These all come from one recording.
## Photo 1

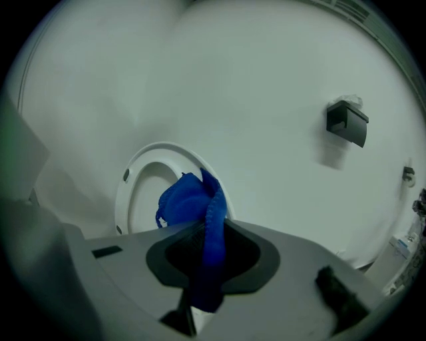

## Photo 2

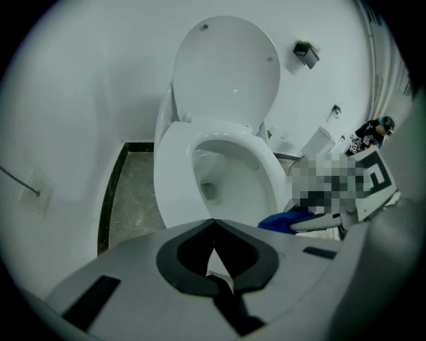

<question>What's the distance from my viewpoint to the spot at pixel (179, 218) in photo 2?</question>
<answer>13.5 cm or so.</answer>
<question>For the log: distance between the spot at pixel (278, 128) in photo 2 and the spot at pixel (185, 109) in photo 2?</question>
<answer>Straight line: 92.2 cm.</answer>
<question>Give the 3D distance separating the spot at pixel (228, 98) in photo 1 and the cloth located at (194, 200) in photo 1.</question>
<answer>About 43.3 cm apart.</answer>
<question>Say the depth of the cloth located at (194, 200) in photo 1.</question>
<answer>I'd say 11.1 cm.</answer>
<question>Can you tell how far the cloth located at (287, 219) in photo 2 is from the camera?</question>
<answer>Looks like 13.8 cm.</answer>
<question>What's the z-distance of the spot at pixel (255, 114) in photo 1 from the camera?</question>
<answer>Close to 34.4 cm.</answer>
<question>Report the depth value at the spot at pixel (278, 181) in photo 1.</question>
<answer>The depth is 34.3 cm.</answer>
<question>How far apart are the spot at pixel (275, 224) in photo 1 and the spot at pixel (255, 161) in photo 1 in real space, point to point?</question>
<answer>Looks like 28.5 cm.</answer>
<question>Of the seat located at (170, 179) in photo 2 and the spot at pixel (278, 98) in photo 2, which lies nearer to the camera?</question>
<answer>Should be the seat located at (170, 179) in photo 2.</answer>
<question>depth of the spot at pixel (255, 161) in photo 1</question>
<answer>The depth is 36.6 cm.</answer>
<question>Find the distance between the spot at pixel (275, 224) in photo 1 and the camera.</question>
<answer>Somewhere near 35.8 cm.</answer>
